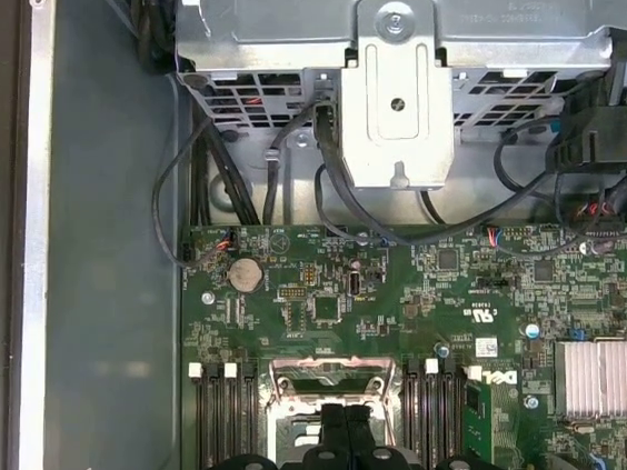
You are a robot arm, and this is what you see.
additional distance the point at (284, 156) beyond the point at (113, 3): 10.4 cm
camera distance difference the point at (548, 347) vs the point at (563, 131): 4.6 cm
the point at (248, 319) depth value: 26.6 cm
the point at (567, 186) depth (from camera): 26.5 cm
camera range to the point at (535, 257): 26.7 cm
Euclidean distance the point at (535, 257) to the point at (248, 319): 17.8 cm
